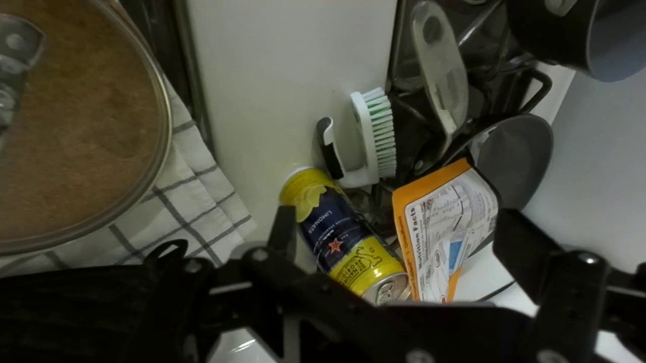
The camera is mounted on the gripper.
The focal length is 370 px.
[INFO] sensor-to-point (445, 59) distance (centimetres): 21.1
[INFO] white brush position in the image: (374, 135)
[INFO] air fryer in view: N
[INFO] point (368, 95) distance from viewpoint (centimetres): 32.1
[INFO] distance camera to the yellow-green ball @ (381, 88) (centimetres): not found
